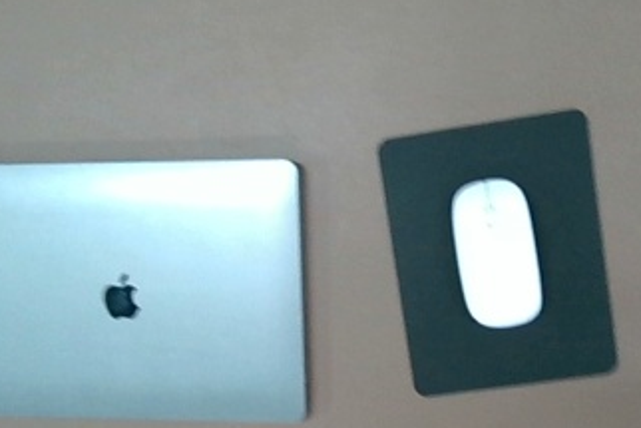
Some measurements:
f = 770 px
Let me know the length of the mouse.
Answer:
Approximately 0.114 m
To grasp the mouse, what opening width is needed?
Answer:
Approximately 0.062 m
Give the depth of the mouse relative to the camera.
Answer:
Approximately 0.584 m
